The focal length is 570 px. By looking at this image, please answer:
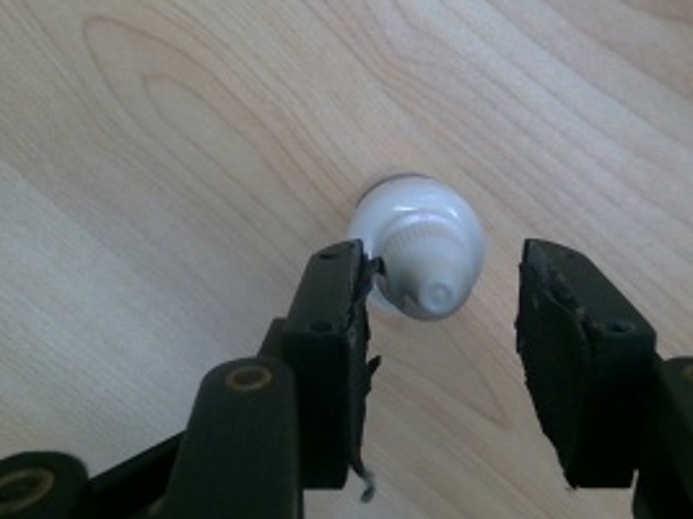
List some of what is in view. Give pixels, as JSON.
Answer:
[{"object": "bottle", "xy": [421, 245]}]

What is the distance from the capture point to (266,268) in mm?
173

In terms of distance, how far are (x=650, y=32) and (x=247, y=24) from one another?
0.11 meters

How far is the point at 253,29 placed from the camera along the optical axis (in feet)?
0.52

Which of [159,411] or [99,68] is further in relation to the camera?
[159,411]

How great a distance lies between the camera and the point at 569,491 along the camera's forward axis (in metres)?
0.18

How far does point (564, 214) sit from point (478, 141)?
34 mm

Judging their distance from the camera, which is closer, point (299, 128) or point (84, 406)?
point (299, 128)

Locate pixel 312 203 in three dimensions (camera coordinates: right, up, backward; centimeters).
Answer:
(-0.9, 1.6, -16.8)

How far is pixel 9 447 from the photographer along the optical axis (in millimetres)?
189

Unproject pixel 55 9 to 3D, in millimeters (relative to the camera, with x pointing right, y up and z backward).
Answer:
(-78, 68, -159)

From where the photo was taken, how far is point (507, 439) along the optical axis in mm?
182

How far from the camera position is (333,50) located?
15.8 centimetres

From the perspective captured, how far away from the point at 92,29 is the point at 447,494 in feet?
0.58

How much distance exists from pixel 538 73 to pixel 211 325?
0.12 metres

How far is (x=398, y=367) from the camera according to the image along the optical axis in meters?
0.18

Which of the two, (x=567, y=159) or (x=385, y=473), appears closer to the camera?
(x=567, y=159)

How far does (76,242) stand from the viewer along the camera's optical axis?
0.569 feet
